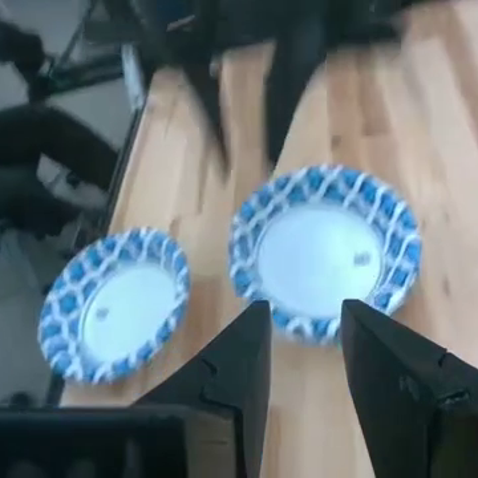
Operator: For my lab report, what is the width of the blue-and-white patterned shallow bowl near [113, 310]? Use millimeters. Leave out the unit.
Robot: 184
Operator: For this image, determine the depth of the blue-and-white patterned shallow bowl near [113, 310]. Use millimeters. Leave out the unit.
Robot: 521
